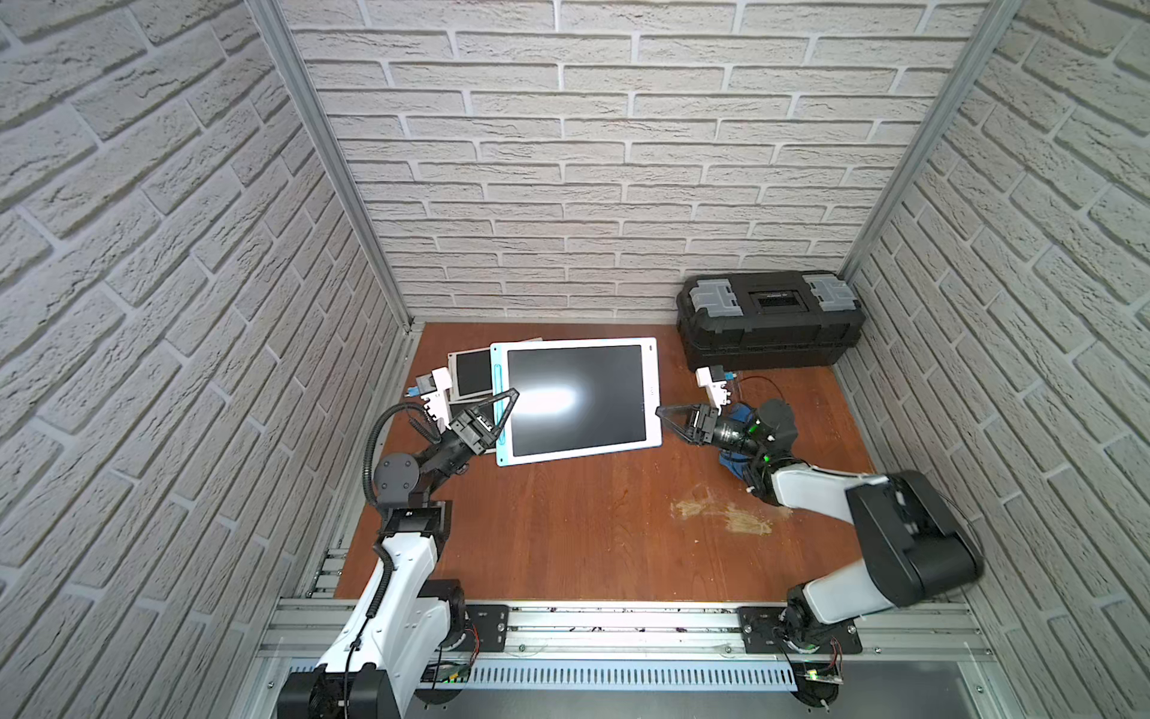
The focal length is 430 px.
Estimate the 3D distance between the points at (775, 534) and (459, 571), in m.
0.62
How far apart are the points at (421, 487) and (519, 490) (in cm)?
37.5
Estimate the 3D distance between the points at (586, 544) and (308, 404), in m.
0.61
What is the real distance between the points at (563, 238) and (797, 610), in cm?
88.5
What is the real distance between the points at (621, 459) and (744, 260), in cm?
60.2
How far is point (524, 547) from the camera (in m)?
0.85
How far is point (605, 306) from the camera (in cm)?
123.4
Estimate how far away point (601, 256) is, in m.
1.11
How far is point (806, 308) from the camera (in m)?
1.02
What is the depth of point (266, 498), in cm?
73.6
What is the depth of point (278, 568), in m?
0.77
